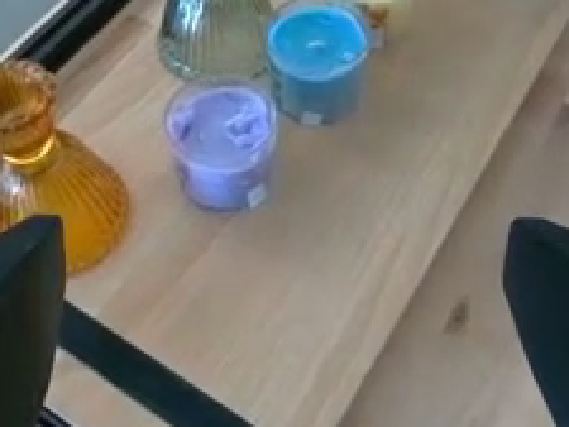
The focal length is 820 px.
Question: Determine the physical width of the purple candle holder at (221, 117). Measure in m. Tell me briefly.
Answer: Somewhere near 0.046 metres.

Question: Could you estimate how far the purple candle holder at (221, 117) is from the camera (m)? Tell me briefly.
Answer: About 0.379 metres.

